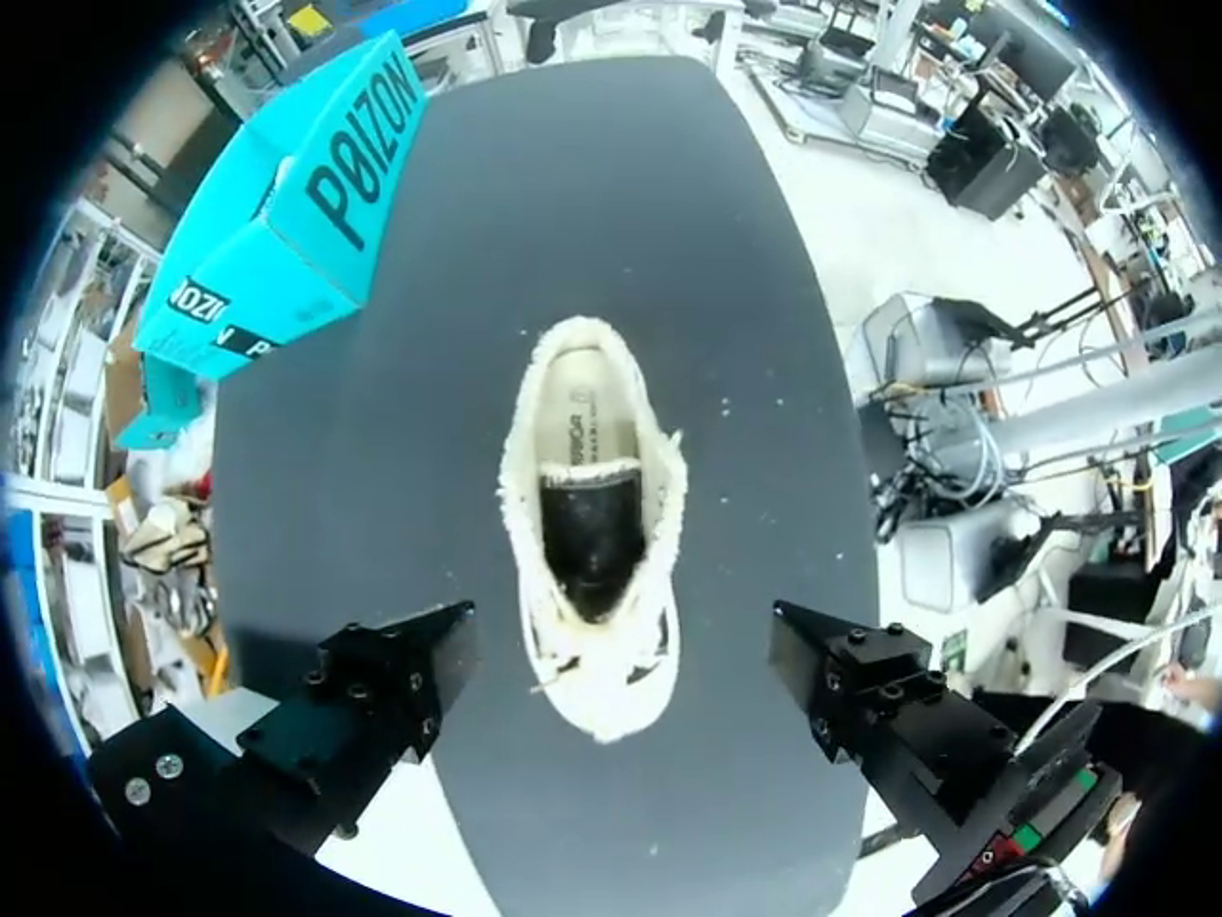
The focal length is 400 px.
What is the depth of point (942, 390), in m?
0.723
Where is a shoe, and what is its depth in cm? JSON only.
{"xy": [592, 469], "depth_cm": 20.2}
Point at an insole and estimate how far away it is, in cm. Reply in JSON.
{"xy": [583, 428], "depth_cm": 25.0}
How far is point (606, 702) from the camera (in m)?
0.202
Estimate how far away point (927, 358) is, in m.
0.721
